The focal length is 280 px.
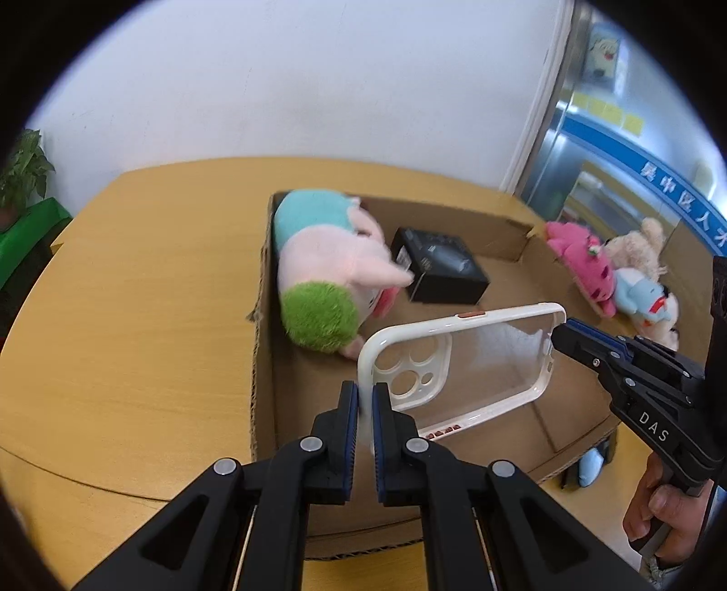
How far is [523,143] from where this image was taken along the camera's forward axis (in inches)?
30.07

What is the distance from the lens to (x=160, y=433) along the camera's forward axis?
0.533ft

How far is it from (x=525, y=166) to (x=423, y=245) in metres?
0.885

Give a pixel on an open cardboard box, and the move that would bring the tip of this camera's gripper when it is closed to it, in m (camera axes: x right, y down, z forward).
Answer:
[500,237], offset (0.233, -0.168, 0.298)

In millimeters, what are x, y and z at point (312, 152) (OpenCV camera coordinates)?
(-148, -453, 679)

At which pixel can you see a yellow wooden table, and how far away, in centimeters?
(136, 318), 22.6 centimeters

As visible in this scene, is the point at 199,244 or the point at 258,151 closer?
the point at 199,244

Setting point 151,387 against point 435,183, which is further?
point 435,183

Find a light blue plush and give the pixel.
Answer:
[645, 296]

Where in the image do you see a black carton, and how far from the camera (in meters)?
(439, 268), 0.303 meters

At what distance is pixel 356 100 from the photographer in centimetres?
59.0

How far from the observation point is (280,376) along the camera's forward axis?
8.69 inches

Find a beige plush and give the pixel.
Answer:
[636, 246]

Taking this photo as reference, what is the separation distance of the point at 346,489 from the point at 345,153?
81.9 cm

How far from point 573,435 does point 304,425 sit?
0.927 ft

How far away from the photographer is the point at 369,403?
115mm

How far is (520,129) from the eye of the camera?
719mm

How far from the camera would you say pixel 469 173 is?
838 mm

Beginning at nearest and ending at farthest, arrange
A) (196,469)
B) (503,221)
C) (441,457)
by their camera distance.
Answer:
(441,457) → (196,469) → (503,221)

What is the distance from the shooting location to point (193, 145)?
0.549 metres

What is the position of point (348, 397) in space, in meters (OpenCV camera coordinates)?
(-0.007, 0.032, 0.103)

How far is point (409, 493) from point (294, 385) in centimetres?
16.9
